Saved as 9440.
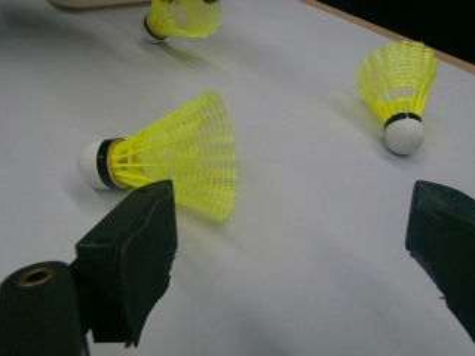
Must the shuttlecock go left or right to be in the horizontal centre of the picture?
Left
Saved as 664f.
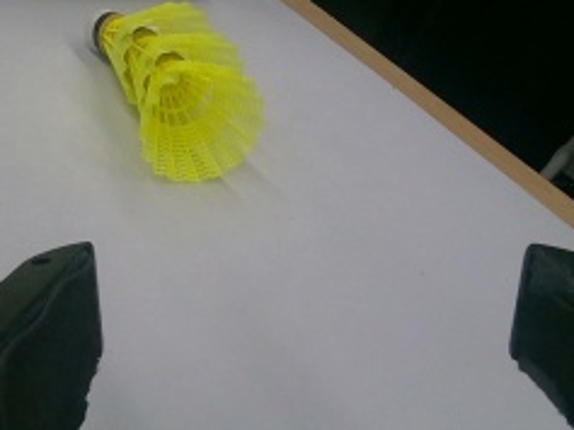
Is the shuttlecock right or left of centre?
Left
